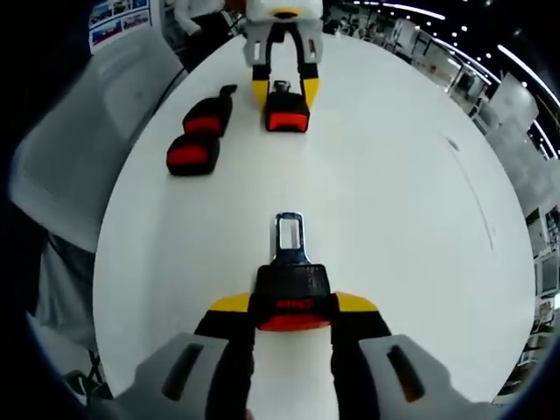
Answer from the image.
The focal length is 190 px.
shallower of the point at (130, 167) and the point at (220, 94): The point at (130, 167).
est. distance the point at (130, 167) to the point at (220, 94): 0.172 m.
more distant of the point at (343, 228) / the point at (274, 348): The point at (343, 228).
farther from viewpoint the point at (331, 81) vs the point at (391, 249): The point at (331, 81).
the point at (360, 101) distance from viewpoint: 0.271 m.
